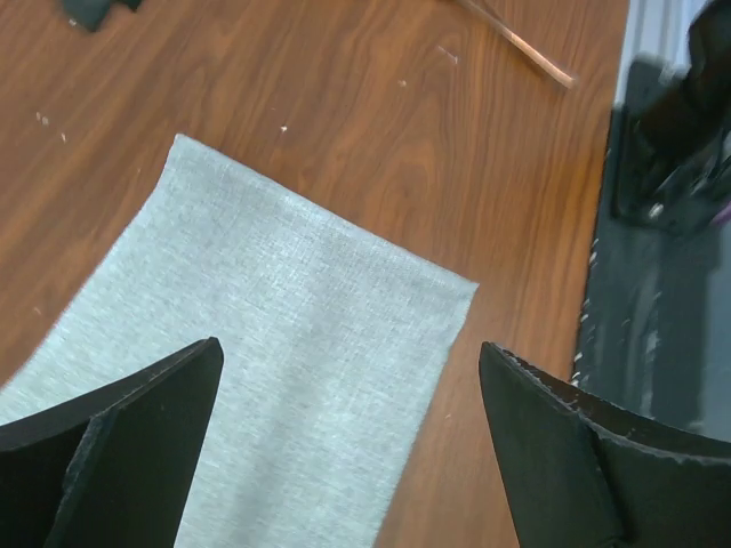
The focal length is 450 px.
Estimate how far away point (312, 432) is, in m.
0.300
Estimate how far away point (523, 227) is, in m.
0.385
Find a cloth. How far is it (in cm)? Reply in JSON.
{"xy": [336, 324], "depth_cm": 32.5}
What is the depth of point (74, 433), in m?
0.075
